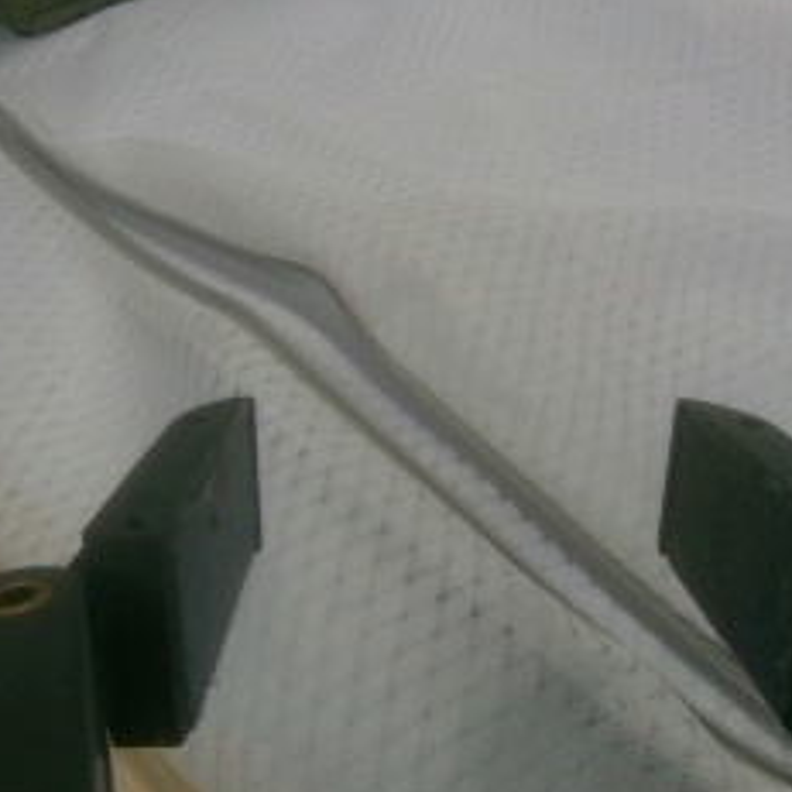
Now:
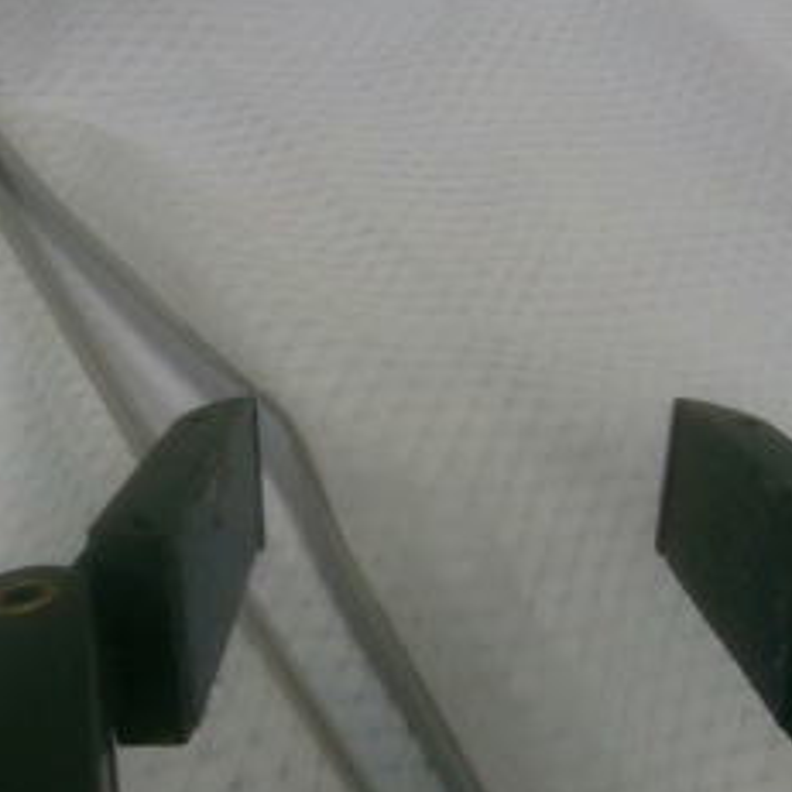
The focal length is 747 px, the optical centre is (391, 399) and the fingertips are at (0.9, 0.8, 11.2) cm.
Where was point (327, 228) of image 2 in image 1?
[323, 166]
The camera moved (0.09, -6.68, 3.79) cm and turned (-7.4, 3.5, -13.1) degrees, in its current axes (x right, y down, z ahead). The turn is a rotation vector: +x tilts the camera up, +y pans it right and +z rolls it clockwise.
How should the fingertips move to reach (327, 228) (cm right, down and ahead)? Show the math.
In image 1: (323, 166)
Lens distortion: small
Corrected for the turn = (323, 166) rotated by (7.4, -3.5, 13.1) degrees = (342, 39)
Shift in y = 39 - 228 = -189 px
Pixels from centre = 39 - 399 = -360 px
Depth = (focal length * move down - pixels from centre * move ahead) / shift = (747 * (-6.68) - (-360) * 3.79) / (-189) = (-4989.96 - (-1364.4)) / (-189) = -3625.56 / (-189) = 19.2 cm
Right of the camera = (x - centre x) * depth / focal length = (327 - 391) * 19.2 / 747 = -1.6 cm
Down from the camera = (y - centre y) * depth / focal length = (228 - 399) * 19.2 / 747 = -4.4 cm
From the fingertips = (right, down, depth) - fingertips = (-1.6, -4.4, 19.2) - (0.9, 0.8, 11.2) = (-2.5, -5.2, 8.0) cm
Is that point where the fingertips would close? no
